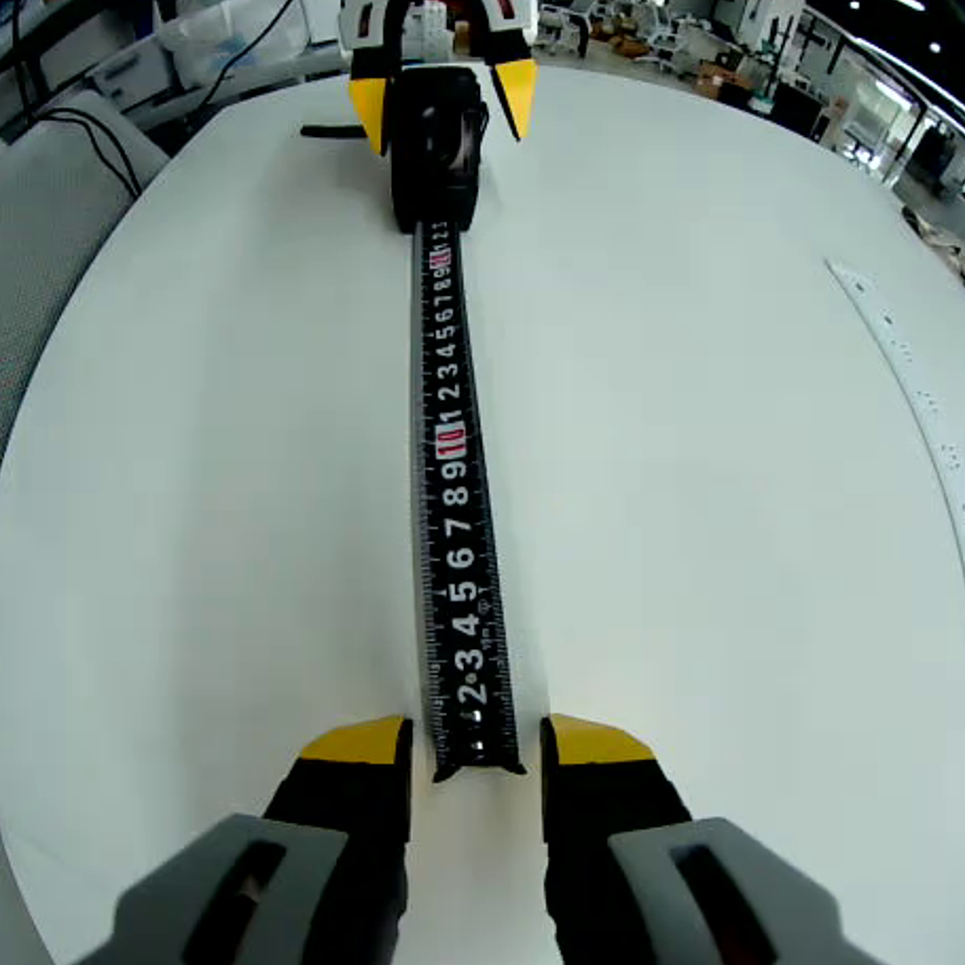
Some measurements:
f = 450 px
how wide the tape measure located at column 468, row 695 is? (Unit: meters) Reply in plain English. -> The tape measure located at column 468, row 695: about 0.022 metres.
